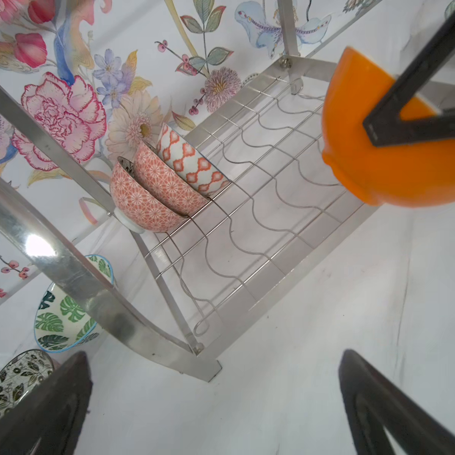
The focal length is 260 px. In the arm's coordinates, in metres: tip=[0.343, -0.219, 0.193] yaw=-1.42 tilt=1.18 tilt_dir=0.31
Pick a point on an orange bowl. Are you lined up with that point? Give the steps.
Orange bowl: pixel (398, 165)
Where the gripper would land, going straight down: (292, 410)
Offset right in the image ≈ 0.090 m
Offset up in the image ≈ 0.076 m
Image right, in the arm's axes = (cos(yaw), sin(yaw)) = (cos(-1.42), sin(-1.42)) = (0.150, -0.989)
Image up, in the arm's axes = (-sin(yaw), cos(yaw)) = (0.989, 0.150)
Move = offset right × image right + offset up × image up = 0.090 × (0.150, -0.989) + 0.076 × (0.989, 0.150) = (0.089, -0.078) m
New position = tip + move = (0.343, -0.219) + (0.089, -0.078) = (0.432, -0.297) m
Distance to move = √(0.089² + (-0.078)²) = 0.118 m
Lined up (within 0.02 m)? 0.118 ≥ 0.02, so no
